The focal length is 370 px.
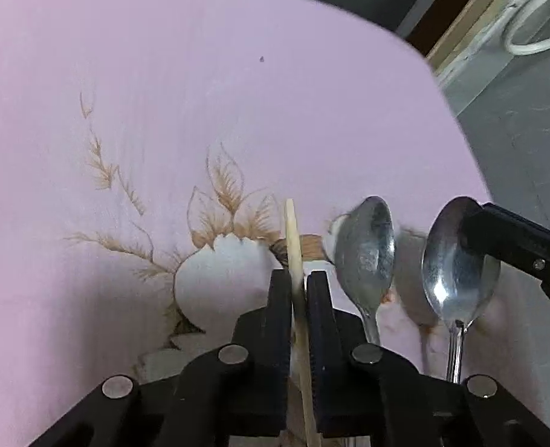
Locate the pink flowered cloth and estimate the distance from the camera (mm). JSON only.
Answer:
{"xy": [61, 69], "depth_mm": 164}

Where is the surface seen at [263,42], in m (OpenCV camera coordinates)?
(-0.008, -0.115, 0.219)

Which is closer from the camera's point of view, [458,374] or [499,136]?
[458,374]

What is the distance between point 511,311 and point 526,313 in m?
0.018

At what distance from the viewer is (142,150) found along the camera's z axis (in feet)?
0.558

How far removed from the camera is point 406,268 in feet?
0.630

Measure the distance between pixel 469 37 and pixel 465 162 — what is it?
53.4 centimetres

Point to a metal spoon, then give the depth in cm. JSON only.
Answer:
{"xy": [454, 274], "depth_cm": 15.4}

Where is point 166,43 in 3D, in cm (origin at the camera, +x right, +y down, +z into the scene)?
(-6.5, -10.3, 19.3)

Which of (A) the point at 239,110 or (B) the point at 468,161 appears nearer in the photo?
(A) the point at 239,110

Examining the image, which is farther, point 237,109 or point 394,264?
point 237,109

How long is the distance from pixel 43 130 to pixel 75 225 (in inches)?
2.10

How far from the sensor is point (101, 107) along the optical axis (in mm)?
169

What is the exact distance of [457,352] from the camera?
157 mm

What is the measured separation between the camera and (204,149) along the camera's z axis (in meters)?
0.183

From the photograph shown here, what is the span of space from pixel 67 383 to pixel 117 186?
0.088 meters

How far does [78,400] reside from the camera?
0.115 m

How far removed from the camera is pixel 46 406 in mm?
108

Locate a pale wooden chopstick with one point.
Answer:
(292, 232)

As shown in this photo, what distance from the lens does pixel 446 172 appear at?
236mm
